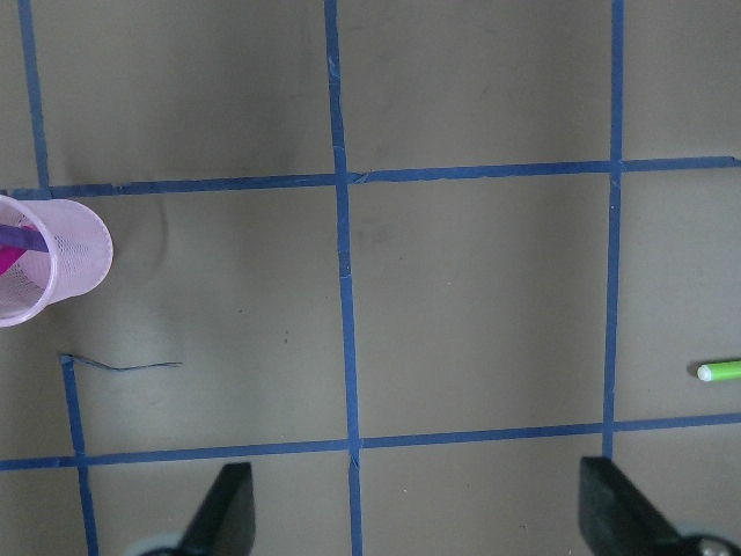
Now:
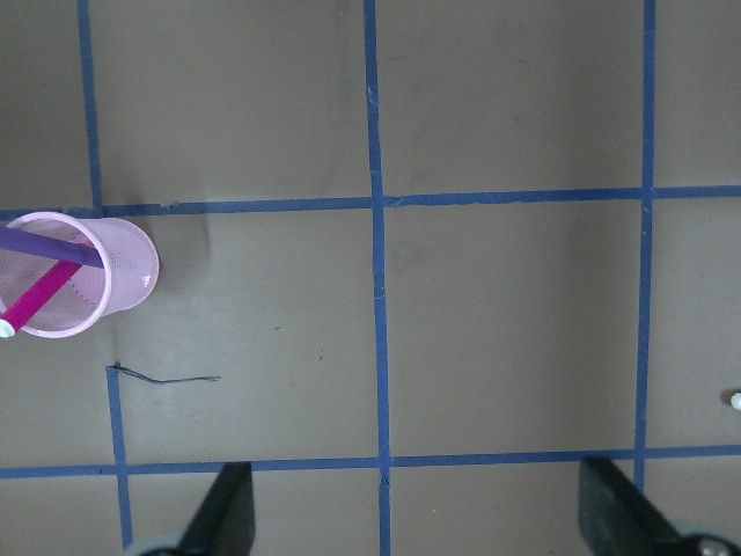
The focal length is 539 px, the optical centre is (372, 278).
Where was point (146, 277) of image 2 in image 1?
[99, 260]
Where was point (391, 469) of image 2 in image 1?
[361, 451]
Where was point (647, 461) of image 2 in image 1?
[616, 434]
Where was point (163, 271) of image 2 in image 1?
[117, 254]
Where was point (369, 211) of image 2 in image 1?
[333, 188]
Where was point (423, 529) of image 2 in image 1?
[394, 510]
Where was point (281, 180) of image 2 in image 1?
[240, 156]
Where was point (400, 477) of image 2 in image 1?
[369, 459]
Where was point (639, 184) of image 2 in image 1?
[608, 157]
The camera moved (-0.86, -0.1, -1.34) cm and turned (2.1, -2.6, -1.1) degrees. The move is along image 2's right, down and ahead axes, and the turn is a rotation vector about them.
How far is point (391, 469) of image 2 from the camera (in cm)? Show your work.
In image 1: (361, 451)
Lens distortion: small
With the camera's turn undone = (361, 451) rotated by (-2.1, 2.6, 1.1) degrees = (382, 473)
Disparity in x = 382 - 391 = -9 px, too small to triangulate
Depth by eye ≈ 50.4 cm
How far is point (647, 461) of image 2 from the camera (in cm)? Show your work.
In image 1: (616, 434)
Lens distortion: small
With the camera's turn undone = (616, 434) rotated by (-2.1, 2.6, 1.1) degrees = (646, 464)
Disparity in y = 464 - 461 = 3 px, too small to triangulate
Depth by eye ≈ 50.3 cm
